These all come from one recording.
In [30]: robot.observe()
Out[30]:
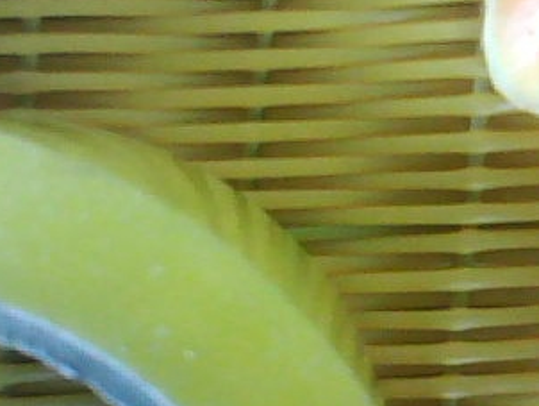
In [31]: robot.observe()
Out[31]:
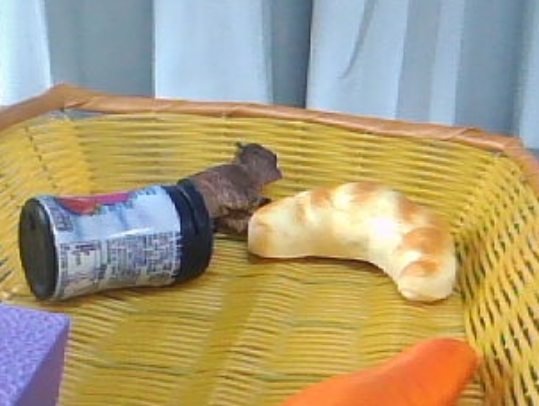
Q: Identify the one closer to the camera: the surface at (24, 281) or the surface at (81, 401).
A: the surface at (81, 401)
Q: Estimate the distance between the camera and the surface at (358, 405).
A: about 27.3 centimeters
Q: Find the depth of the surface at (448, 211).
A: about 52.5 centimeters
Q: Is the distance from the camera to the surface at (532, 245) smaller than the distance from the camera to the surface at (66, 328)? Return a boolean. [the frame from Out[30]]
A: false
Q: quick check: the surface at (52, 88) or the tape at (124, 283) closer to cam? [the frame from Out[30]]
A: the tape at (124, 283)
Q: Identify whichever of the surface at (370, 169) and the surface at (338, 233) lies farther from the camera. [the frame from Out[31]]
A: the surface at (370, 169)
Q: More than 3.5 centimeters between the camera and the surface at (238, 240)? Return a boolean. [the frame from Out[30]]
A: true
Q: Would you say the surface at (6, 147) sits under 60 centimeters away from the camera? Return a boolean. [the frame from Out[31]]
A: true
